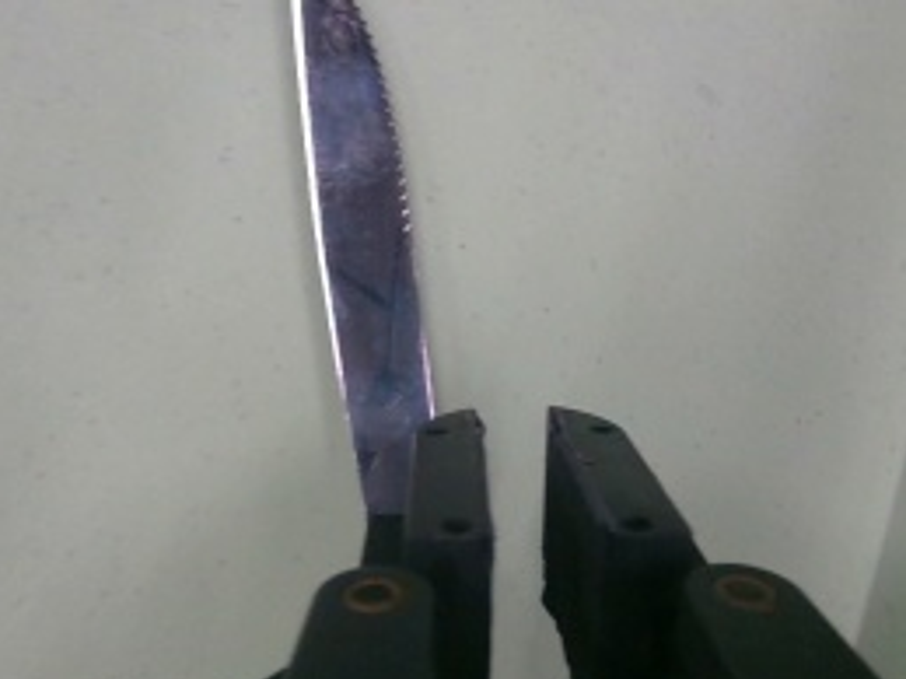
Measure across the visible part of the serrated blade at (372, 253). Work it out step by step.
Actual size ≈ 1.5 cm
Opposite edges: (319, 261), (409, 249)
Size in the image = √((409 - 319)² + (261 - 249)²) = 91 px
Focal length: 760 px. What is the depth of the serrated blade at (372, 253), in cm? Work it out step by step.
Depth = focal length × actual size / size in the image = 760 × 1.5 / 91 = 12.5 cm
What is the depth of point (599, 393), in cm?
13.6
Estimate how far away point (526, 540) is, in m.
0.131
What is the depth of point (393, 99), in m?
0.135
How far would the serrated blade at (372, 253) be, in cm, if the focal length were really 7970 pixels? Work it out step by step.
Depth = focal length × actual size / size in the image = 7970 × 1.5 / 91 = 131.4 cm
